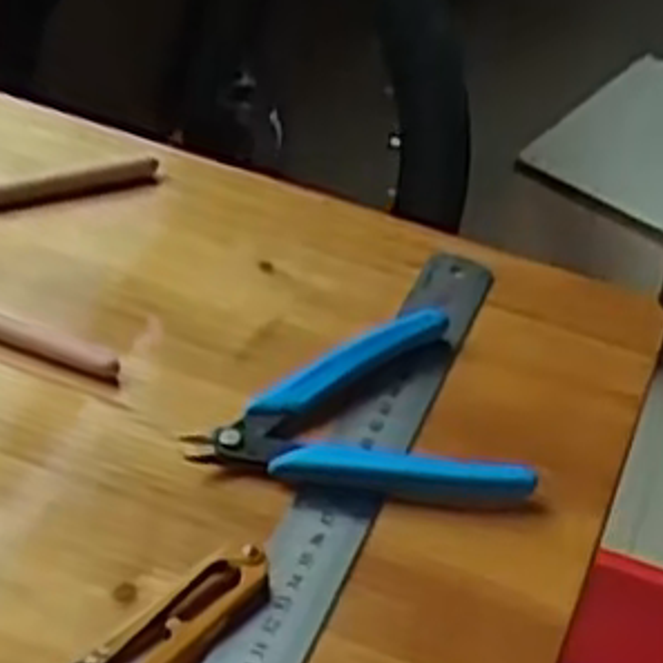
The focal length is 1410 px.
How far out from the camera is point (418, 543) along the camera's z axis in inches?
19.04

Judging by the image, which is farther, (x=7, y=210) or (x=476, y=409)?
(x=7, y=210)

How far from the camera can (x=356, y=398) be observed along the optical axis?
1.729 ft

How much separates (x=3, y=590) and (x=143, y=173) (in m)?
0.229

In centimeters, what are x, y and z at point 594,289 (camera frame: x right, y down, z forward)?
(11.0, -1.7, 59.0)

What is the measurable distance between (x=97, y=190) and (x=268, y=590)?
0.225 meters

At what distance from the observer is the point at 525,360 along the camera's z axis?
56.1 centimetres

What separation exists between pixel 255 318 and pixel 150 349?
46 mm

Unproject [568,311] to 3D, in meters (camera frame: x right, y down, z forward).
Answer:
(0.097, -0.008, 0.581)

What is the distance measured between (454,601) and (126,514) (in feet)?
0.382

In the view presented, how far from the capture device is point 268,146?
1.523 metres

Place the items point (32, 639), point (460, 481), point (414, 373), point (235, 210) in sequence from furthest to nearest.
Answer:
point (235, 210)
point (414, 373)
point (460, 481)
point (32, 639)

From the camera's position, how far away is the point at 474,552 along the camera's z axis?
1.595 ft

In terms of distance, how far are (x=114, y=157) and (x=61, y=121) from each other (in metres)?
0.040

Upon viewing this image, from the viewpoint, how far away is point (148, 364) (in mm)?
539

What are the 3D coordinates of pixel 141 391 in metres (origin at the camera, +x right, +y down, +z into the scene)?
(-0.071, 0.023, 0.527)

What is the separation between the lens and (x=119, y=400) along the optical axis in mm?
523

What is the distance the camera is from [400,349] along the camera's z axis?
0.538m

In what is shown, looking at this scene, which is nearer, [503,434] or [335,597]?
[335,597]

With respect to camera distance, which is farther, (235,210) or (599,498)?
(235,210)

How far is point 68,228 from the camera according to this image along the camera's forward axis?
0.597 meters

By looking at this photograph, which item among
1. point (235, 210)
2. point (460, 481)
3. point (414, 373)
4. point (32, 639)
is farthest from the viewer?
point (235, 210)

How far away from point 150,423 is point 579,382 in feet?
0.553
